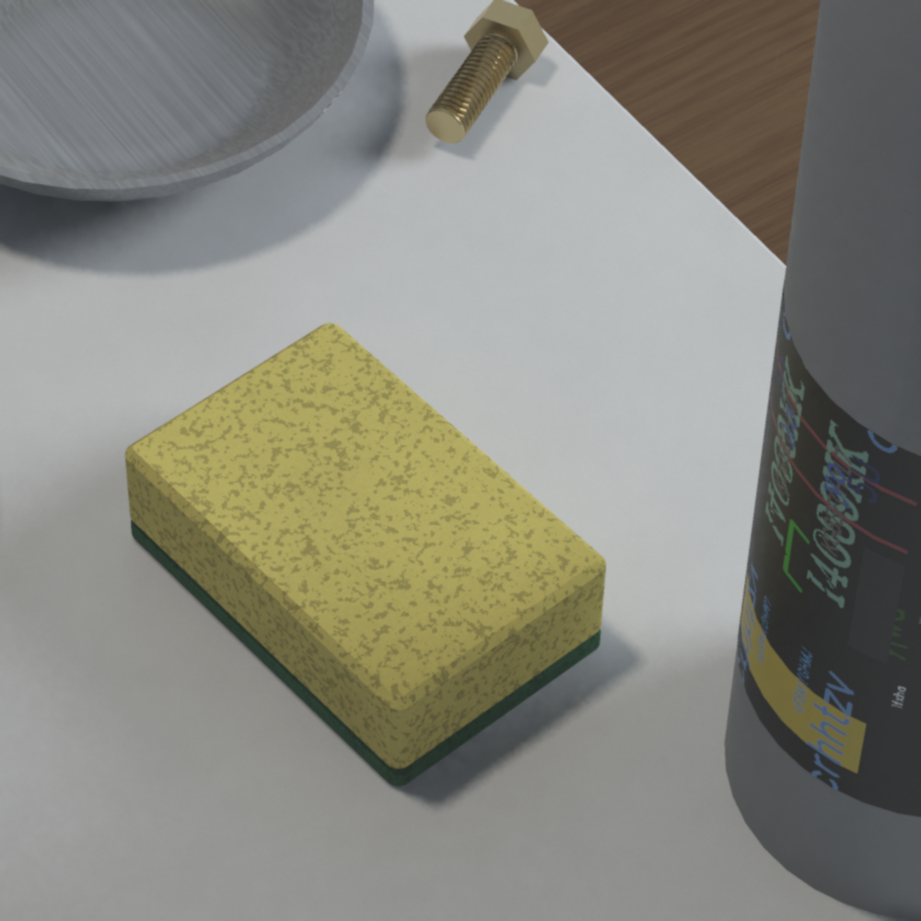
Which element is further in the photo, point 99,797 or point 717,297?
point 717,297

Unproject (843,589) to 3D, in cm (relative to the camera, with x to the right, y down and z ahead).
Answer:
(7.7, 2.6, 72.1)

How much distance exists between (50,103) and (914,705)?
0.330 metres

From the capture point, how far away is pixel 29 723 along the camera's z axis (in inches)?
32.47

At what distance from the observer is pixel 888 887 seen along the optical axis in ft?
2.581

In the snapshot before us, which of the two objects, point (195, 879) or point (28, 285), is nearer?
point (195, 879)

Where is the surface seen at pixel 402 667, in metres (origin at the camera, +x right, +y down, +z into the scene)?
(-0.013, 0.046, 0.796)

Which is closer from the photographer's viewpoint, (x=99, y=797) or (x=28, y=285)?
(x=99, y=797)

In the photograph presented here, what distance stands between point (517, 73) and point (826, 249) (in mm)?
309

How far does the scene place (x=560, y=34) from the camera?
1994 millimetres

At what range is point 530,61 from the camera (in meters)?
0.957

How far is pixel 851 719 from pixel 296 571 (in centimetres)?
13.9

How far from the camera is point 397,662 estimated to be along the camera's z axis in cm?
79.7

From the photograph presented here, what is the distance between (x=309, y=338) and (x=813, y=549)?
18.1 cm

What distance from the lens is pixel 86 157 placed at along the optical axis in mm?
937

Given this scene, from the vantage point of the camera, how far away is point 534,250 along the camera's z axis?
0.924 meters

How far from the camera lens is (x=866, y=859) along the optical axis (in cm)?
78.2

